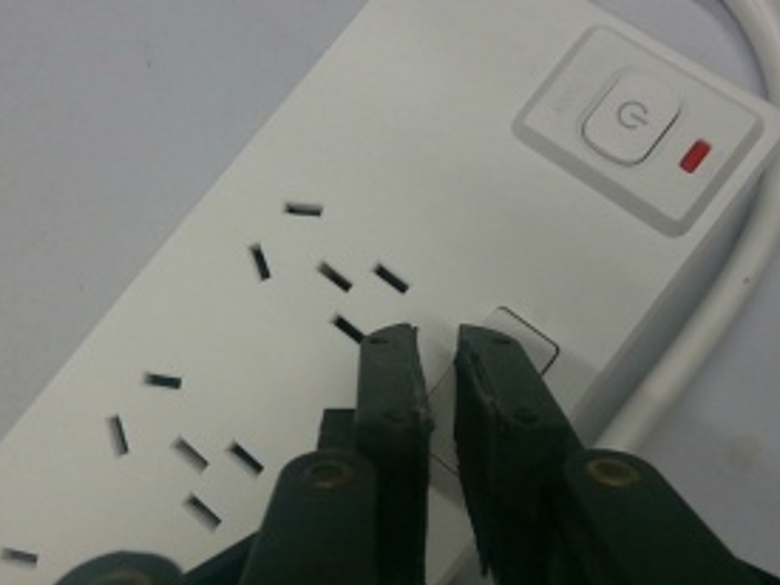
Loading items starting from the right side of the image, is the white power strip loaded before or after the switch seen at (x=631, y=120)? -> after
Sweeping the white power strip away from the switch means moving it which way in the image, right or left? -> left
